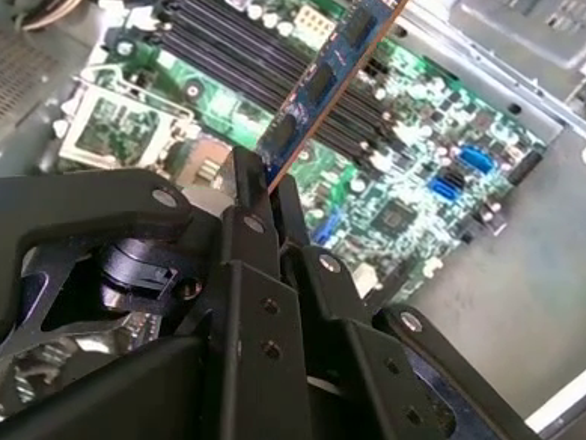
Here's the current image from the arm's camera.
- Camera-to-point x=30, y=317 range? Roughly is fine.
- 0.09 metres.
- Camera-to-point x=80, y=407 range? Roughly is fine.
- 0.07 metres.
- Camera-to-point x=44, y=262 range? Roughly is fine.
- 0.09 metres.
- Camera-to-point x=430, y=228 range? Roughly is fine.
- 0.38 metres.
